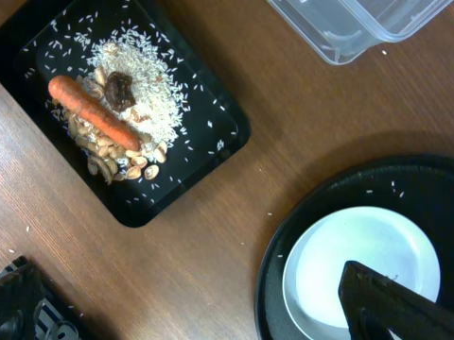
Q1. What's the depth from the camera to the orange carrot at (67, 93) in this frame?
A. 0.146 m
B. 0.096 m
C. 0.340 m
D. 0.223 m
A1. C

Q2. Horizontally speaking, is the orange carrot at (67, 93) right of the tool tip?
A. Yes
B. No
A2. B

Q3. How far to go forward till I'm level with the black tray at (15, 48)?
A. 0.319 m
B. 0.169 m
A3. A

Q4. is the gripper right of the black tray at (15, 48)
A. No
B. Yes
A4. B

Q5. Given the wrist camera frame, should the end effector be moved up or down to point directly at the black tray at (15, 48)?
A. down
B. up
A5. B

